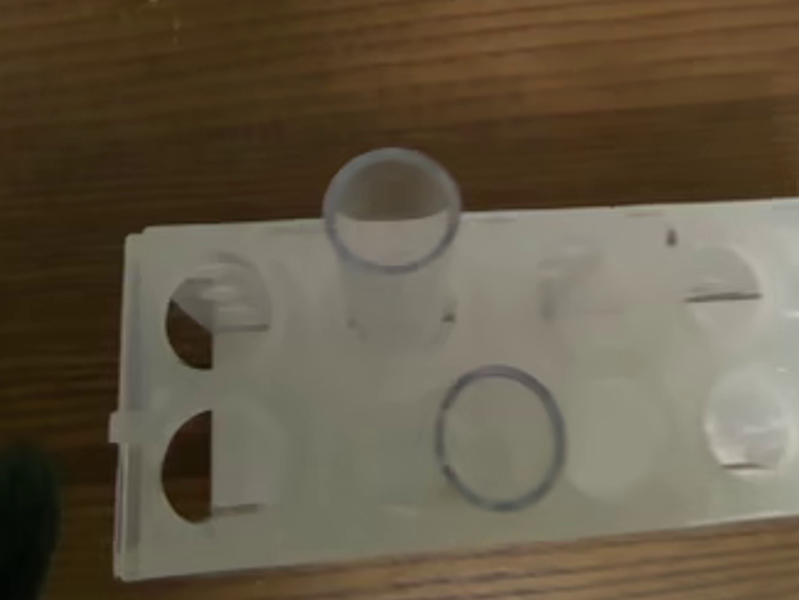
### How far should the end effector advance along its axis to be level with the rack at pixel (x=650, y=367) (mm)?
Approximately 43 mm.

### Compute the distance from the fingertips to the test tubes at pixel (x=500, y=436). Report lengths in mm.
Approximately 38 mm.

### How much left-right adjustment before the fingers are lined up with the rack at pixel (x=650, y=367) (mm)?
Right by 34 mm.

